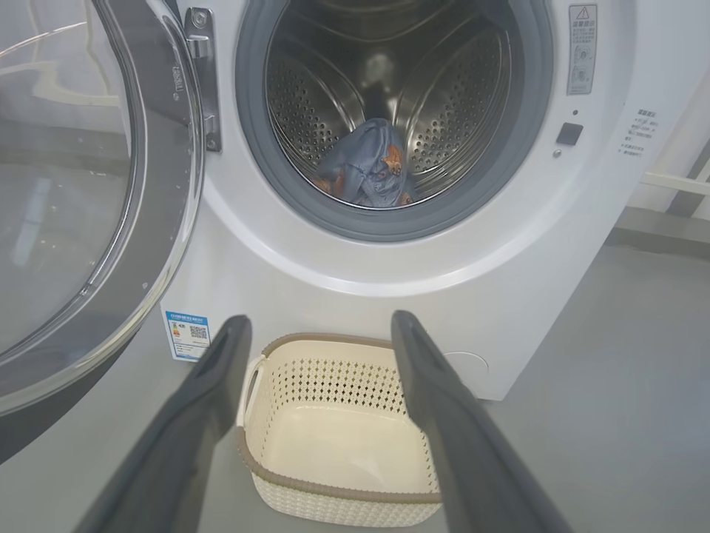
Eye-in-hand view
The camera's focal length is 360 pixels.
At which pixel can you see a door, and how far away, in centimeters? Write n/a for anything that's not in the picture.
(x=7, y=222), 20.4 centimeters
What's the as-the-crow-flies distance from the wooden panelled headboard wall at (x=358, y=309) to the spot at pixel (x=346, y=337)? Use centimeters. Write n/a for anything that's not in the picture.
n/a
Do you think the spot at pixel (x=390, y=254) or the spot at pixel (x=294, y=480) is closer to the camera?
The spot at pixel (x=294, y=480).
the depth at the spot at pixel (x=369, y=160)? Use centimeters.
52.1 centimeters.
